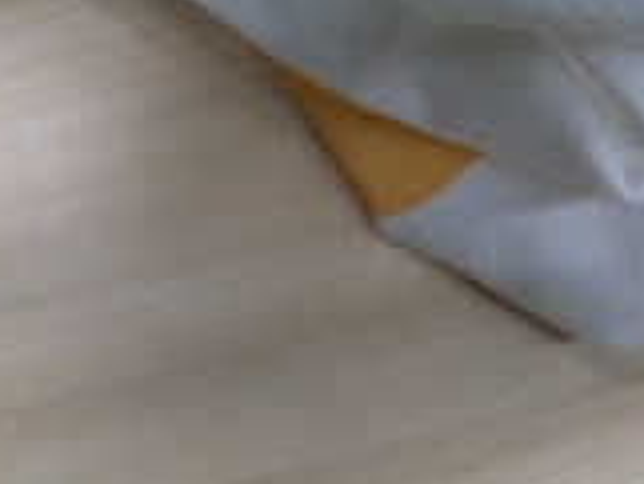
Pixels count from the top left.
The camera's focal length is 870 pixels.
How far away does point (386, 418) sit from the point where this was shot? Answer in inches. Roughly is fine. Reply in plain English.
It's about 7 inches away.
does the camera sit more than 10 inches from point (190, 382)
No.
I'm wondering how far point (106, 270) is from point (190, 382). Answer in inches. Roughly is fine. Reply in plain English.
Around 1 inch.
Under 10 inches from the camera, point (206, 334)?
Yes.
